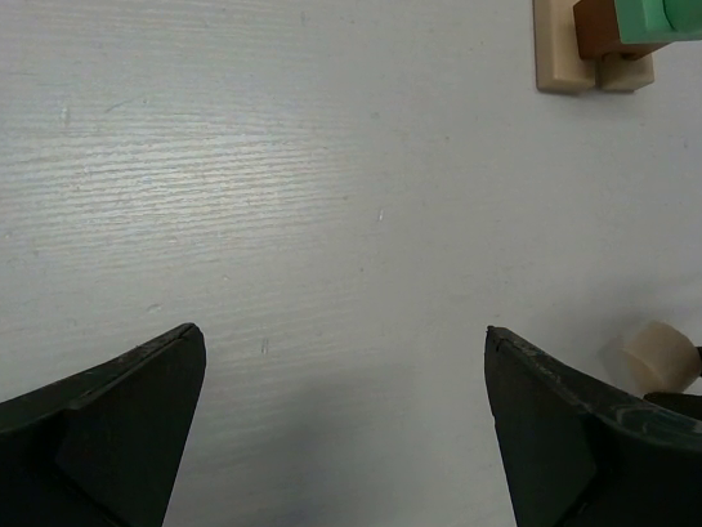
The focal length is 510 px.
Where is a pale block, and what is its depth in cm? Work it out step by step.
Location: (653, 357)
Edge pixels: (632, 374), (693, 344)
Size in pixels = sqrt((693 - 632)^2 + (374 - 344)^2) = 68 px
True size: about 3.4 cm
Distance from the camera = focal length * true size / size in pixels = 510 * 3.4 / 68 = 25.5 cm
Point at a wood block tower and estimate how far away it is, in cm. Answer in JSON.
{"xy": [598, 25], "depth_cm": 25.9}
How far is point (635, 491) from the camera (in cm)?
6.6
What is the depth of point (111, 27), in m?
0.204
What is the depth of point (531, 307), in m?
0.278
